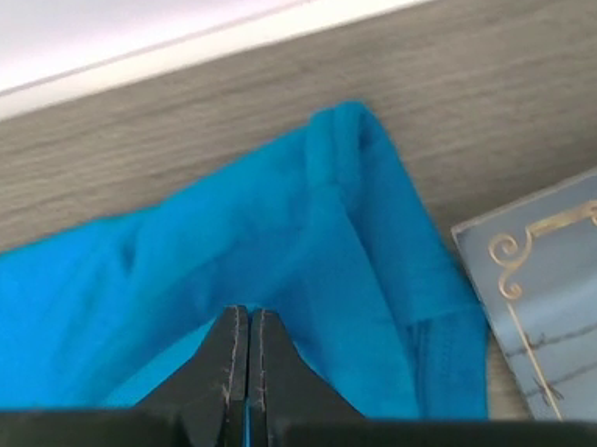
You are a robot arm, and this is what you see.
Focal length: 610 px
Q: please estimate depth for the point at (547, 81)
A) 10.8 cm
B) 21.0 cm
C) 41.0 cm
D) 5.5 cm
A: B) 21.0 cm
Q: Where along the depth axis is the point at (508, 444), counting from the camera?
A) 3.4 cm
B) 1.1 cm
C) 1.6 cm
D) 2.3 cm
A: A) 3.4 cm
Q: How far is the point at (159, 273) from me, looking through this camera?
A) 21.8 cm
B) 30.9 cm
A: A) 21.8 cm
